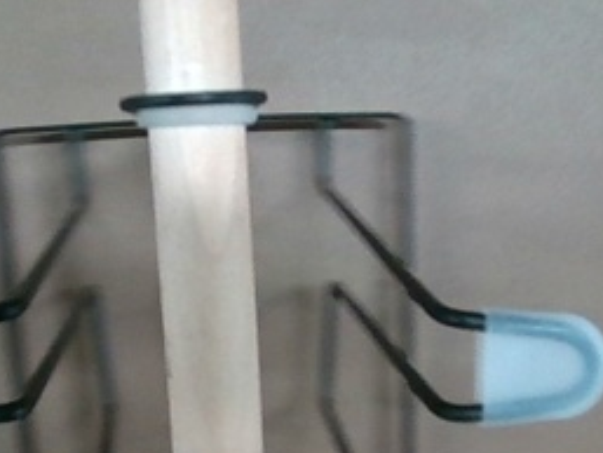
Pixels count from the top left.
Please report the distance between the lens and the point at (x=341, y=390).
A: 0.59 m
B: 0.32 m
B
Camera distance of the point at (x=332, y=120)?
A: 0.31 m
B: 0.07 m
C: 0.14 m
A
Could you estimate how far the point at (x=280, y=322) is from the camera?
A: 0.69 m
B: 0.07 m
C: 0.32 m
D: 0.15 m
C
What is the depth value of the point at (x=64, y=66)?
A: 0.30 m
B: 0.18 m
A
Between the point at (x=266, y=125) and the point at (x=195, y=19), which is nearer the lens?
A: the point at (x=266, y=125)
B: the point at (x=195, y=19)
B
